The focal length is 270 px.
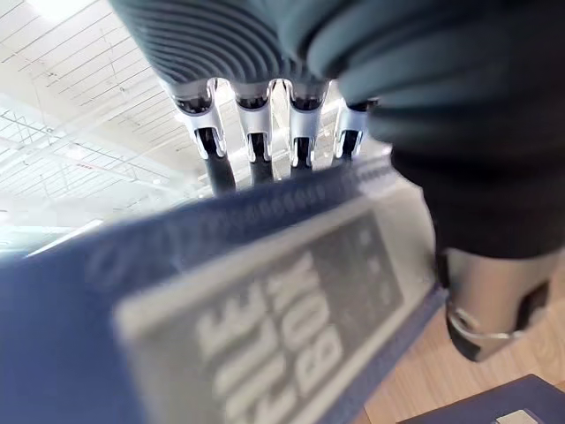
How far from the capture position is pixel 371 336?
8.0cm

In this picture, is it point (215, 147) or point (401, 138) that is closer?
point (401, 138)

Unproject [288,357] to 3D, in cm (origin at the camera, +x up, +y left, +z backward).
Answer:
(-3.7, 0.1, -7.2)

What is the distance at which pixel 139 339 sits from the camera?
0.066 meters

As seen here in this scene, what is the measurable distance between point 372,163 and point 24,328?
0.104 metres

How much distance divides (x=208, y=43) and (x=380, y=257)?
3.00 inches

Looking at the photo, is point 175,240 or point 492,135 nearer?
point 492,135

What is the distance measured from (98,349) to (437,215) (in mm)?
86

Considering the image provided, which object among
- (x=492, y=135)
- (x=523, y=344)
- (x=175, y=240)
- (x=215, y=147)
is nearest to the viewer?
(x=492, y=135)

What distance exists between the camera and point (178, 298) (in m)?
0.068

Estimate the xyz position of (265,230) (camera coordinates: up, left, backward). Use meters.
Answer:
(-0.004, 0.008, -0.079)

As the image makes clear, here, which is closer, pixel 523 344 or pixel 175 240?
pixel 175 240

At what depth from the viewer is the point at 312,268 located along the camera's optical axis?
83mm

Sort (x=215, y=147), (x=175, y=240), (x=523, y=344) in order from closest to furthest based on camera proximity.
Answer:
1. (x=175, y=240)
2. (x=215, y=147)
3. (x=523, y=344)

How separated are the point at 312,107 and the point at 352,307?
0.251 feet

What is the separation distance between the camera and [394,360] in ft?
0.268

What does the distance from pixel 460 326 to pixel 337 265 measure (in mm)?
39

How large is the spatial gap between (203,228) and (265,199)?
0.79 inches

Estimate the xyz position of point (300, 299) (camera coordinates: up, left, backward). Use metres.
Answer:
(-0.024, -0.003, -0.080)

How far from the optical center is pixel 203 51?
65 mm

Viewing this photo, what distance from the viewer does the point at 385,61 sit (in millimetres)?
53

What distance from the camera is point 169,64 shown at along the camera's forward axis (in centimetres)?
7.2

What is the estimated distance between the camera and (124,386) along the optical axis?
0.220 feet
